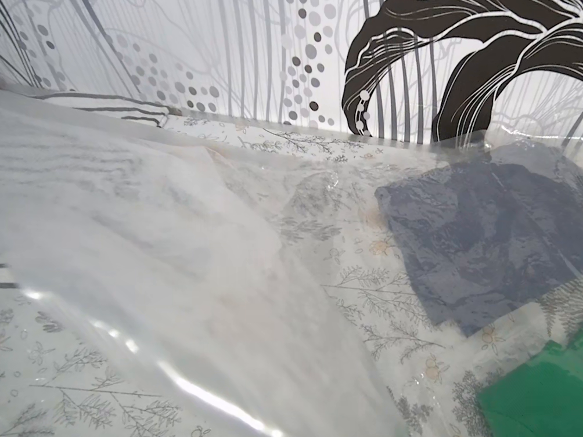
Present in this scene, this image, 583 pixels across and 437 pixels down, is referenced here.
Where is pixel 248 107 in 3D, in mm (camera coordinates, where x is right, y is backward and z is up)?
(-52, -582, 142)

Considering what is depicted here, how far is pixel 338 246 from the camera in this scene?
0.407 metres

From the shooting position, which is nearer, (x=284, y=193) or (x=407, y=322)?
(x=407, y=322)

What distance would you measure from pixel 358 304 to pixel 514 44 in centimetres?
32.0

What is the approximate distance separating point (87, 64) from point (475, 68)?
51.5 centimetres

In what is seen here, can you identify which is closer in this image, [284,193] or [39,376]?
[39,376]

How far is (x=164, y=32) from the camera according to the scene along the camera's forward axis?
0.552m

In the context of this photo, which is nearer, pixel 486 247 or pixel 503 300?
pixel 503 300

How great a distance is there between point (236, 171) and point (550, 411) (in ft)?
1.307

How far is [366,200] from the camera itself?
442 mm

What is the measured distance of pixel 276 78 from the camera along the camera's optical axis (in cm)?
53.8

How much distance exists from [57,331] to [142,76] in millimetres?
347

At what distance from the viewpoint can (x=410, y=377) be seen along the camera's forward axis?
0.309 m

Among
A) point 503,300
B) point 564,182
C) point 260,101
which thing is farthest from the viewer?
point 260,101

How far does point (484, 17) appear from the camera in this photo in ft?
1.304

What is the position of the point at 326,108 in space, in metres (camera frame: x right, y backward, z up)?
(0.051, -0.540, 0.137)

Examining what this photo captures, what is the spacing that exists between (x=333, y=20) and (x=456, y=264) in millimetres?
296

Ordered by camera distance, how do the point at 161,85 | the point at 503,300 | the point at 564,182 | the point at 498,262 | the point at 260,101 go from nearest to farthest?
the point at 503,300
the point at 498,262
the point at 564,182
the point at 260,101
the point at 161,85

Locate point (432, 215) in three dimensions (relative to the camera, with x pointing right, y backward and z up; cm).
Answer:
(15.8, -41.4, 0.3)

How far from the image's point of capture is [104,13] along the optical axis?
56.4 cm

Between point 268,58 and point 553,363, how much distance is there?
453 millimetres

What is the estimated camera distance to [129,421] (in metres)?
0.328

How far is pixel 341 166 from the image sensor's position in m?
0.485
